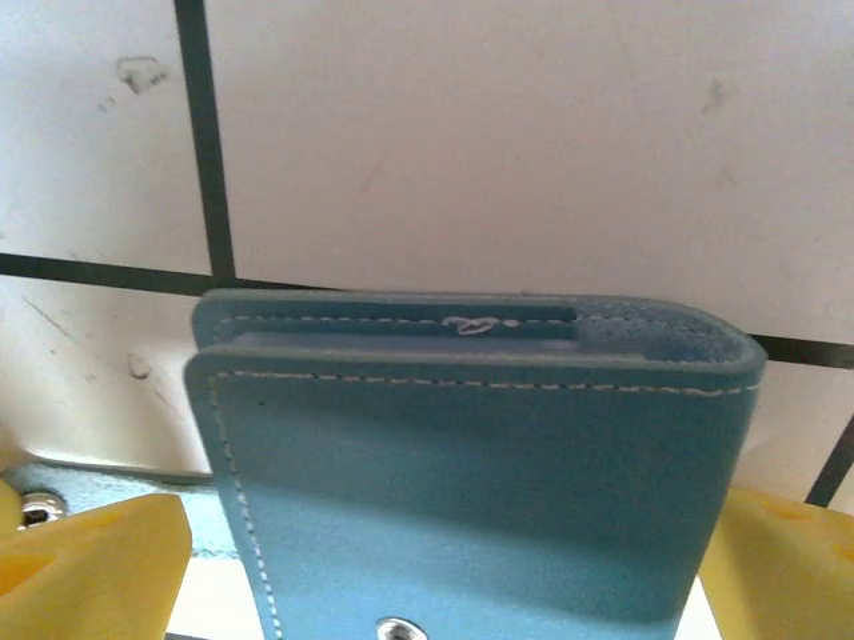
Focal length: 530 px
how far should the hand go to the side and up or down to be in front of the slate-blue soft bifold card holder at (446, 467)
[cm]
0.1 centimeters right / 2.3 centimeters up.
